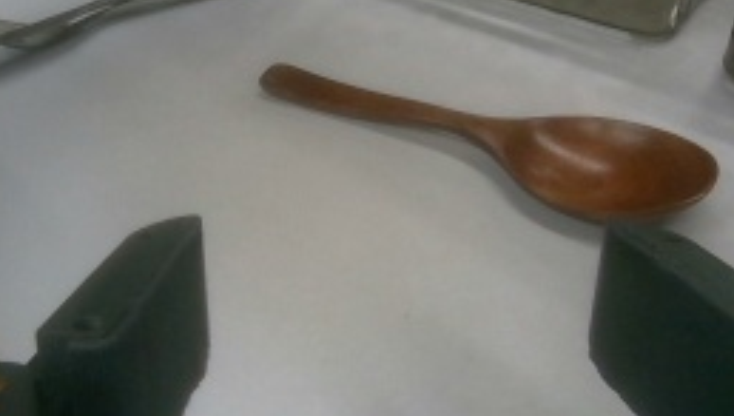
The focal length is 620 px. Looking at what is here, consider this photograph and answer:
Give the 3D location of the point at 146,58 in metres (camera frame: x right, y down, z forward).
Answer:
(-0.115, -0.078, 0.317)

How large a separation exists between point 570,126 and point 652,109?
0.133ft

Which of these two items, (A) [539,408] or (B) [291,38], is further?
(B) [291,38]

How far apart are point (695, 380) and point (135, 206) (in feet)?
0.725

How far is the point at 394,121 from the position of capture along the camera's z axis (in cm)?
24.6

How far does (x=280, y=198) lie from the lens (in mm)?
238

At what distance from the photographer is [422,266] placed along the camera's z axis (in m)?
0.206

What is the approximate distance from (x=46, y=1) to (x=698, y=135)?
0.369 metres

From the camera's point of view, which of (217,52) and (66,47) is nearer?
(217,52)

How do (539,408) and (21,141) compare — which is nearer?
(539,408)

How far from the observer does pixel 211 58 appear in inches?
12.01

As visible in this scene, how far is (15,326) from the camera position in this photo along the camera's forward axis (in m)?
0.224

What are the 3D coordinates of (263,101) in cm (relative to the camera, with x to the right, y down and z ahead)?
(-4.7, -4.8, 27.6)

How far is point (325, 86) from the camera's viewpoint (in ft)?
0.863

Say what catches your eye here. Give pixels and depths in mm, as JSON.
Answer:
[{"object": "metal fork", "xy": [41, 35], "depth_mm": 344}, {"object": "wooden spoon", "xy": [510, 141], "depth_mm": 215}]

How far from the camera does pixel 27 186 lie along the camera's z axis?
273mm

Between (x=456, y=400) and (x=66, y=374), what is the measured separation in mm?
131

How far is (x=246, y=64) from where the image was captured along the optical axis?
29.7 centimetres
